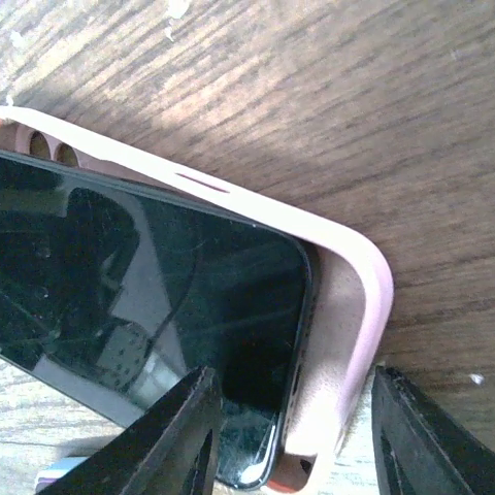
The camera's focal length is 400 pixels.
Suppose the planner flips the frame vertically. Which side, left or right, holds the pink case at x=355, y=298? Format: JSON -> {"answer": "right"}
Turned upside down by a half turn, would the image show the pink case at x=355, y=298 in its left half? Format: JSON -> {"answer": "yes"}
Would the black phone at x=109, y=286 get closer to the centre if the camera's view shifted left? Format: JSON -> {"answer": "yes"}
